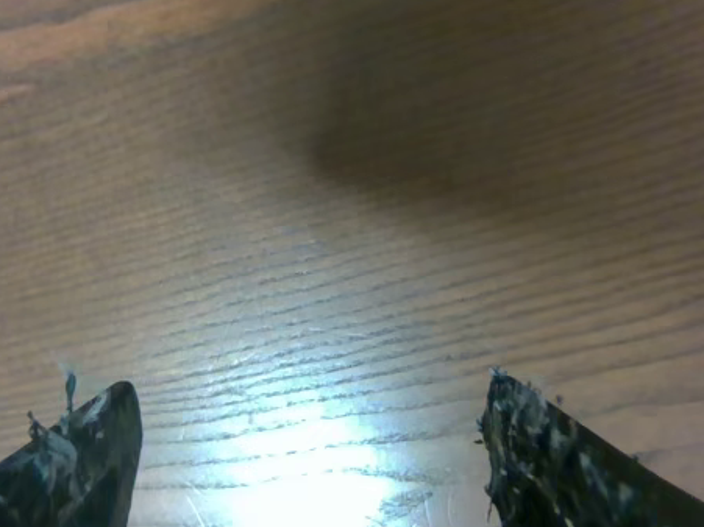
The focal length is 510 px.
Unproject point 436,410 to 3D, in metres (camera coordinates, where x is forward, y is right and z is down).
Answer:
(0.190, 0.030, 0.054)

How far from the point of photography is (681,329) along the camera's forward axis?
0.185m

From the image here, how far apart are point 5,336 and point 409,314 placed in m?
0.160

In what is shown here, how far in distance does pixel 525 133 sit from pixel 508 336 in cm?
7.1

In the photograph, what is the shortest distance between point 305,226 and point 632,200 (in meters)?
0.113

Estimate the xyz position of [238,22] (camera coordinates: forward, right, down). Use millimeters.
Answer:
(177, -41, -87)

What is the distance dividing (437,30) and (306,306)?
10.7cm

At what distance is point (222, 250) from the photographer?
7.30 inches

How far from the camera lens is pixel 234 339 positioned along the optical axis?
7.43 inches

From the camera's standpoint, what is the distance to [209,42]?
17.8cm

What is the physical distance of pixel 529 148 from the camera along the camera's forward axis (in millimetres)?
180

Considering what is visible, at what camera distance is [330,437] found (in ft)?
0.629

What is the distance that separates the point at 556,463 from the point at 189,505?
6.59 inches

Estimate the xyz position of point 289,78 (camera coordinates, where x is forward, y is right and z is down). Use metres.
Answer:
(0.179, -0.023, -0.066)

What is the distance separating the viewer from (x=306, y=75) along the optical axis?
7.02 inches

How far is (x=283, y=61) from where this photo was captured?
0.178 m

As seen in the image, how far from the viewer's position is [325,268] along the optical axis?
0.608 ft

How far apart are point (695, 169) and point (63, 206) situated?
226 millimetres
